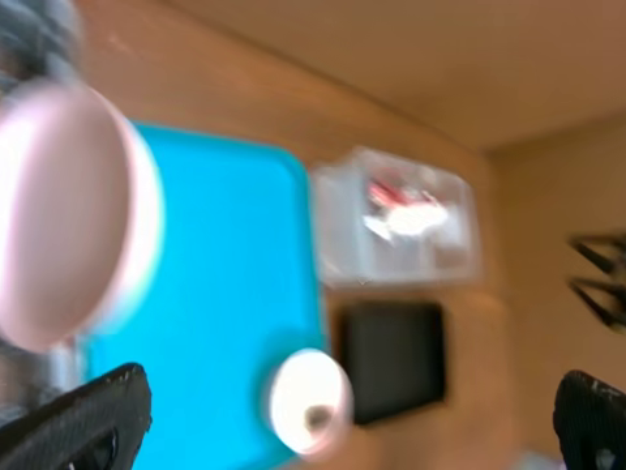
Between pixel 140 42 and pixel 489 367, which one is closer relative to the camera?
pixel 140 42

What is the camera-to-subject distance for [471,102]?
846 mm

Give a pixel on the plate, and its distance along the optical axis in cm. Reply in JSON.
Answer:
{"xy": [59, 214], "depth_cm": 32.5}

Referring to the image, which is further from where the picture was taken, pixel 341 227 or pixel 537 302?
pixel 537 302

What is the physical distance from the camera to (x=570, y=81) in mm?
771

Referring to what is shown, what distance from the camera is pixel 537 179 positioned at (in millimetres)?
1077

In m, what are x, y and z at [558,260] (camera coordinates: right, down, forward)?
(0.634, 0.066, 1.032)

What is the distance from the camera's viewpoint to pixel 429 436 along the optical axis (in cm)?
77.3

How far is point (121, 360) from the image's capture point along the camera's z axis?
44.2 cm

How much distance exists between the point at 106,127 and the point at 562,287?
108.4cm

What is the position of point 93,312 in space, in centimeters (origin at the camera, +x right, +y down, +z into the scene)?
(-13.6, 4.9, 27.8)

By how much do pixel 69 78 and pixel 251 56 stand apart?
0.309 meters

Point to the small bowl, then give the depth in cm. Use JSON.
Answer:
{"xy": [309, 401], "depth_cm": 57.0}

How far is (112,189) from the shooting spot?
0.957 ft

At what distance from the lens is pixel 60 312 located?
0.305m

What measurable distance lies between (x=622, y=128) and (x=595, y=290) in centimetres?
61.1

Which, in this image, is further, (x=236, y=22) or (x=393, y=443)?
(x=393, y=443)

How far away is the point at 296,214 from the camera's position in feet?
2.074

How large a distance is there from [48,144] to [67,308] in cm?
12.4
